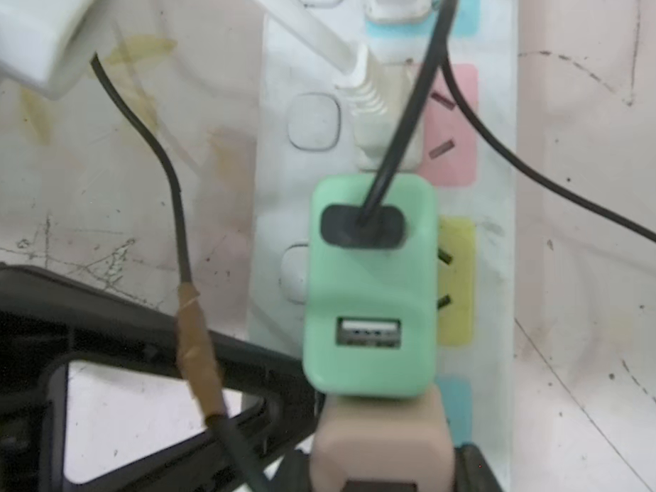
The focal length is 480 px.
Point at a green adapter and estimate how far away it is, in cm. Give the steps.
Pixel: (370, 287)
Endpoints: (307, 284), (436, 286)
Apparent size = √((436 - 307)² + (286 - 284)²) = 129 px
Real size ≈ 2.4 cm
Depth = focal length · real size / apparent size = 480 · 2.4 / 129 = 8.9 cm
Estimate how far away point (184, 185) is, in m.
0.17
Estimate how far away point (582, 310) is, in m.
0.16
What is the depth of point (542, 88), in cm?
16.6
